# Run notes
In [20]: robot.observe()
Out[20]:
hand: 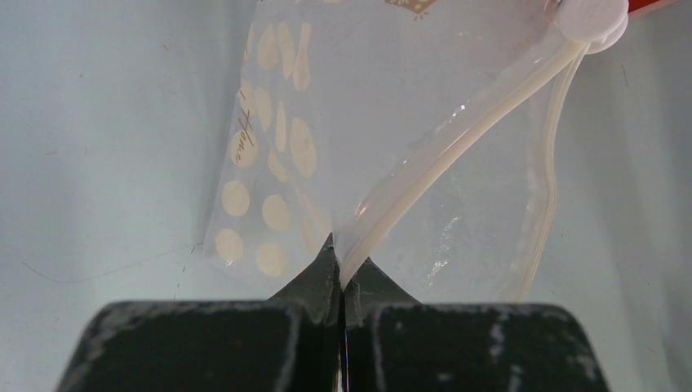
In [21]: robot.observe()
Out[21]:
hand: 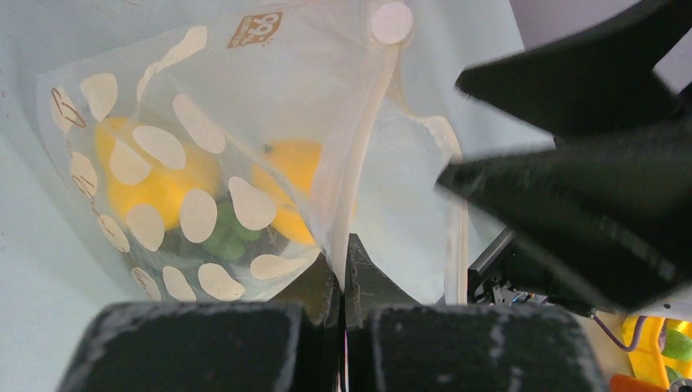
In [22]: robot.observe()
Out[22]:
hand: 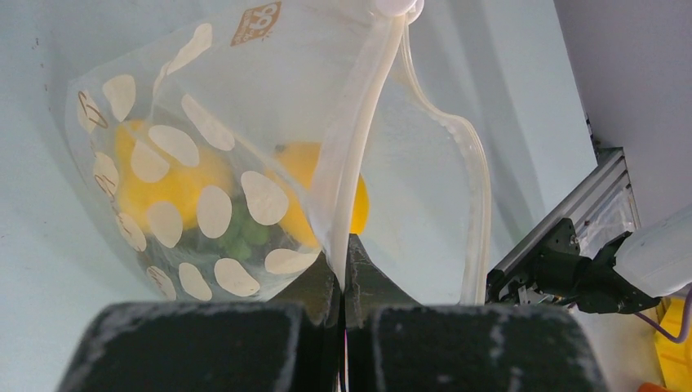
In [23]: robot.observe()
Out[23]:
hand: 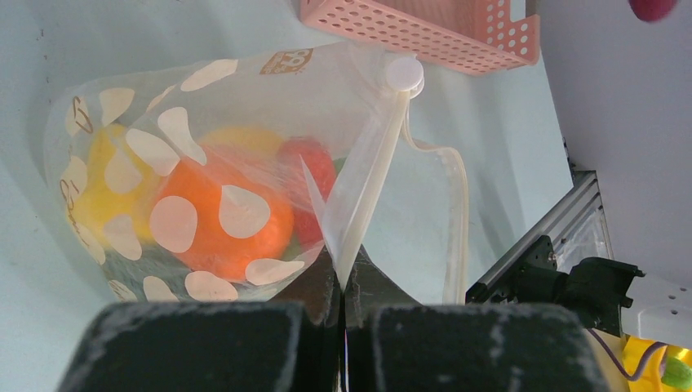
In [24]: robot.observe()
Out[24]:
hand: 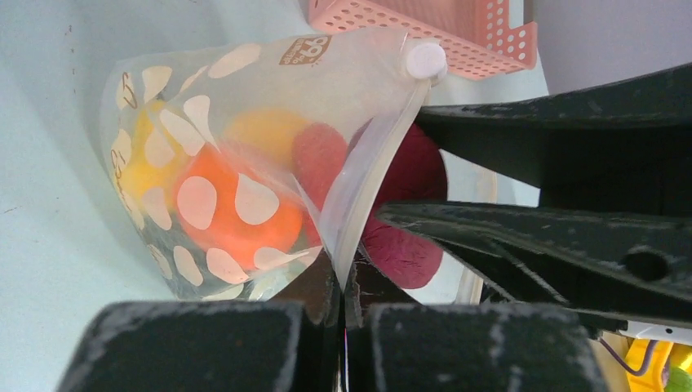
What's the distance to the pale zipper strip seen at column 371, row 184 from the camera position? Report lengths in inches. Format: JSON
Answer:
{"value_in": 4.4}
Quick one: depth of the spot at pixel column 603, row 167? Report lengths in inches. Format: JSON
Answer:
{"value_in": 5.2}
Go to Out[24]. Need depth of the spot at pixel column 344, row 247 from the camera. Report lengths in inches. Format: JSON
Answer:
{"value_in": 4.2}
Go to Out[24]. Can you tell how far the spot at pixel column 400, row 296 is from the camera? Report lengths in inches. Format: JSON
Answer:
{"value_in": 3.3}
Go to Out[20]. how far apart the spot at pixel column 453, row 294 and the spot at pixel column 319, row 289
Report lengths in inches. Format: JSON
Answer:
{"value_in": 12.0}
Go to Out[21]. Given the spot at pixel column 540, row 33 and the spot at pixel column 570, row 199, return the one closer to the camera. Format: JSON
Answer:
{"value": "spot at pixel column 570, row 199"}
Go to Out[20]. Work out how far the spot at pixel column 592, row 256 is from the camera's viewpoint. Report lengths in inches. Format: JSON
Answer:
{"value_in": 15.0}
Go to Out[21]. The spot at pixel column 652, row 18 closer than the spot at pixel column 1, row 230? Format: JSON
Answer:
{"value": true}
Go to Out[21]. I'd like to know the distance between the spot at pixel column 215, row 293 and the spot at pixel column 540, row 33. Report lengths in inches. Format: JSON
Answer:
{"value_in": 26.2}
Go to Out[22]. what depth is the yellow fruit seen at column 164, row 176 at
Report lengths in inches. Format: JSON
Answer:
{"value_in": 9.9}
